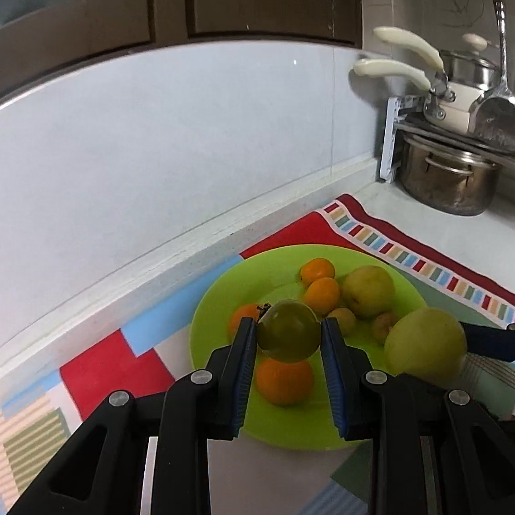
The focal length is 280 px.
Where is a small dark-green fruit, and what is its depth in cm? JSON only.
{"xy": [289, 332], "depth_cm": 11.0}
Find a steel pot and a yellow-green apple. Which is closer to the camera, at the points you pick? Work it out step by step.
Steel pot: at (448, 180), depth ≈ 38.1 cm
Yellow-green apple: at (369, 291), depth ≈ 23.3 cm
Comparison: 23.3 < 38.1
Closer: yellow-green apple
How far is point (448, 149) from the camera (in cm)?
35.3
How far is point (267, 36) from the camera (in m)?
0.289
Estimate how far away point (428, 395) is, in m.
0.072
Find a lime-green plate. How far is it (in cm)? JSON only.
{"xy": [219, 305], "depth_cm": 25.9}
